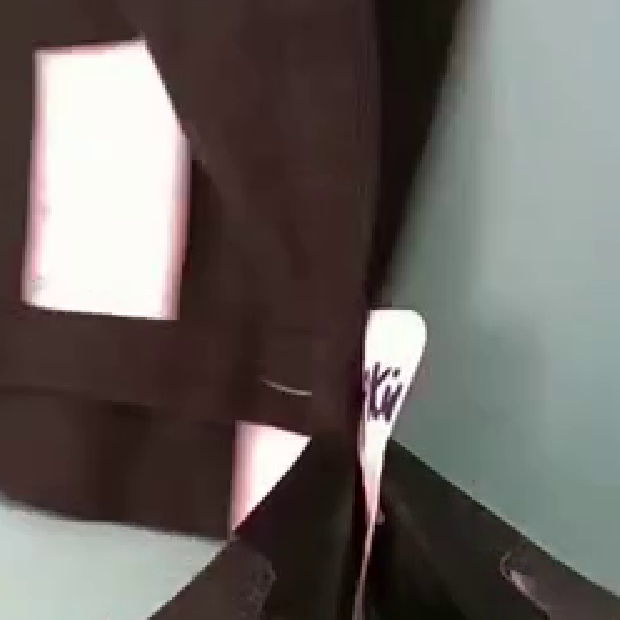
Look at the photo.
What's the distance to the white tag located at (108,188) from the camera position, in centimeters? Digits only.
14.4
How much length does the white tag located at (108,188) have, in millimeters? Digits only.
47
